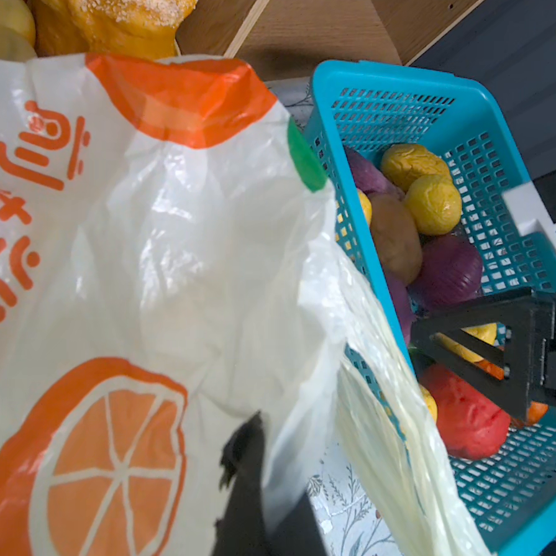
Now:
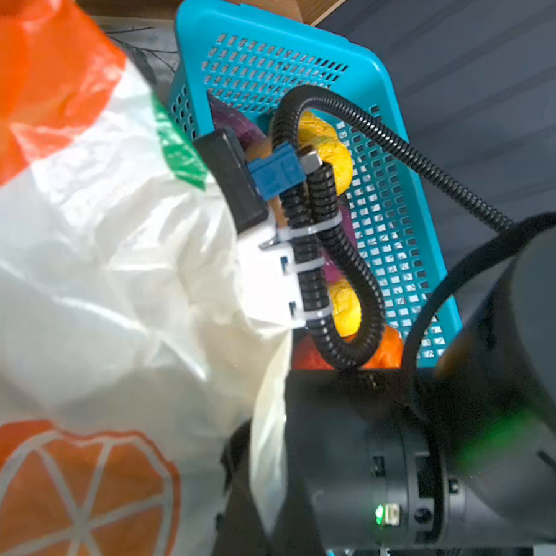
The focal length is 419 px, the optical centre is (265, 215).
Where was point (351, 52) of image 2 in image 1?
[459, 86]
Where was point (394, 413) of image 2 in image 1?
moved
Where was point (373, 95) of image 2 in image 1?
[482, 123]
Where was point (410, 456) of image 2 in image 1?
moved
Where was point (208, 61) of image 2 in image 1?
[330, 111]
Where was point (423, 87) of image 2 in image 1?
[530, 107]
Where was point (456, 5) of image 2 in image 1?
out of view
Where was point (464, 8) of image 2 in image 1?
out of view
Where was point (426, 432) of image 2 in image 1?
moved
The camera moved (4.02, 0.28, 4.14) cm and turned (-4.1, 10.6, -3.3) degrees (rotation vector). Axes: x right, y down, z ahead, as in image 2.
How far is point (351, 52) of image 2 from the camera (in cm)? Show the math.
Match in image 1: (459, 86)
Lens distortion: small, but non-square pixels can throw off triangulation
Depth by eye ≈ 41.1 cm
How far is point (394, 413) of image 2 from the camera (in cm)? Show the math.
Match in image 1: it moved, so can't triangulate
Depth by eye ≈ 14.5 cm
